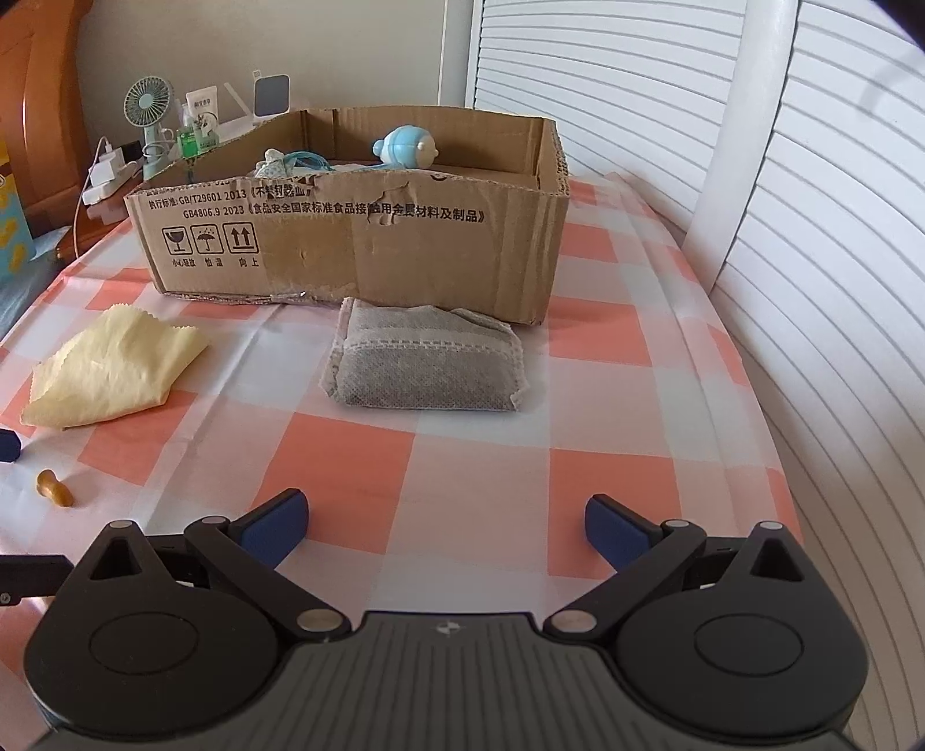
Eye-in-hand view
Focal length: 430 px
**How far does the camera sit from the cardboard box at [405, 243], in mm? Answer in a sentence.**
From the lens, the cardboard box at [405, 243] is about 189 mm away.

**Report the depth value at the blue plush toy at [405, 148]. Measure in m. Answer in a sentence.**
The camera is separated from the blue plush toy at [405, 148] by 0.314 m.

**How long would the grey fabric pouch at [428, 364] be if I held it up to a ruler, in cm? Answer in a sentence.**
Tip to tip, the grey fabric pouch at [428, 364] measures about 8.9 cm.

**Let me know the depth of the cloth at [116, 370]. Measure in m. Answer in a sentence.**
From where the picture was taken, the cloth at [116, 370] is about 0.170 m away.

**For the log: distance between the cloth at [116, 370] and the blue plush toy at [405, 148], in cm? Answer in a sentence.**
The estimated distance from the blue plush toy at [405, 148] to the cloth at [116, 370] is 27.4 cm.

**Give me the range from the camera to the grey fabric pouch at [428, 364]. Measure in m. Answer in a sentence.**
From the viewpoint of this photo, the grey fabric pouch at [428, 364] is 0.181 m away.

